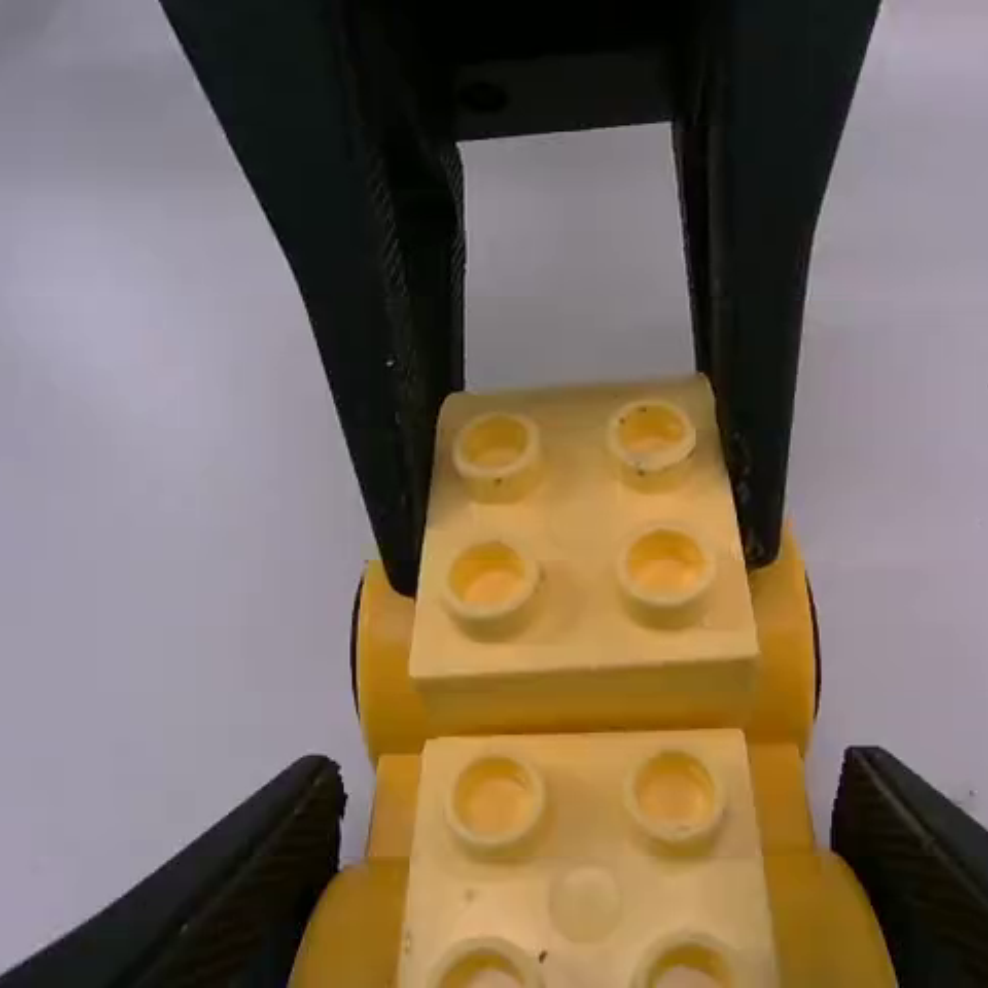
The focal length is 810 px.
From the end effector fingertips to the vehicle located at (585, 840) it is 2.8 cm.
